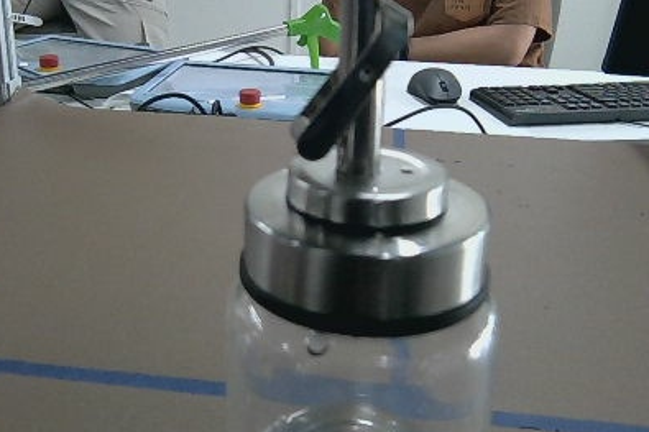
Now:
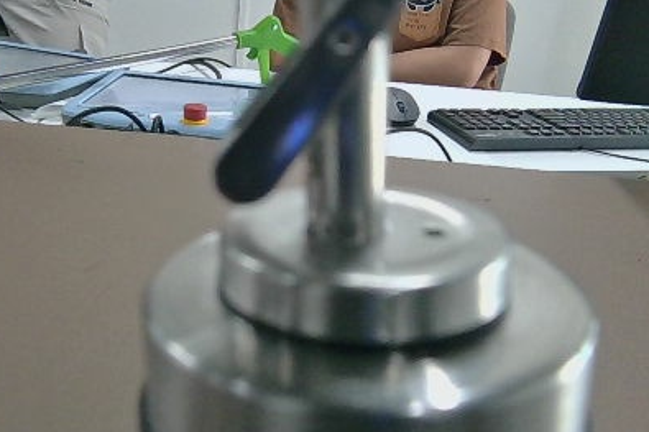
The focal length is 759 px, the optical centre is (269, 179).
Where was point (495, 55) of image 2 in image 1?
[540, 31]
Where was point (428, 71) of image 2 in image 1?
[472, 50]
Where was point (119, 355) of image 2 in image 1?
[191, 289]
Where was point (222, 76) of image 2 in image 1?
[275, 62]
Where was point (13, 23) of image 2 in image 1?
[80, 20]
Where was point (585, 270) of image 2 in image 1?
[591, 222]
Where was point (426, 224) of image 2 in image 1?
[403, 167]
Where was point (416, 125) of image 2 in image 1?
[457, 103]
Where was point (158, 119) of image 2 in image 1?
[217, 103]
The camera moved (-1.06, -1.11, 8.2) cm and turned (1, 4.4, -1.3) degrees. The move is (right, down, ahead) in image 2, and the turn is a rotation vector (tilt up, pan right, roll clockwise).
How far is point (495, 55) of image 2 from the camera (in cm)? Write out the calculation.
Same point in image 1: (540, 31)
Lens distortion: small
Without the rotation = (540, 31) rotated by (-1, -4.4, 1.3) degrees = (478, 53)
Disparity in x = 478 - 495 = -17 px
Pixels from centre = 478 - 269 = 209 px
Depth = (focal length · move right - pixels from centre · move ahead) / disparity = (759 · (-1.06) - 209 · 8.2) / (-17) = (-804.54 - 1713.8) / (-17) = -2518.34 / (-17) = 148.1 cm
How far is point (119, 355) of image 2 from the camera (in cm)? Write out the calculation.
Same point in image 1: (191, 289)
Lens distortion: small
Without the rotation = (191, 289) rotated by (-1, -4.4, 1.3) degrees = (129, 301)
Disparity in y = 301 - 355 = -54 px
Pixels from centre = 301 - 179 = 122 px
Depth = (focal length · move down - pixels from centre · move ahead) / disparity = (759 · (-1.11) - 122 · 8.2) / (-54) = (-842.49 - 1000.4) / (-54) = -1842.89 / (-54) = 34.1 cm
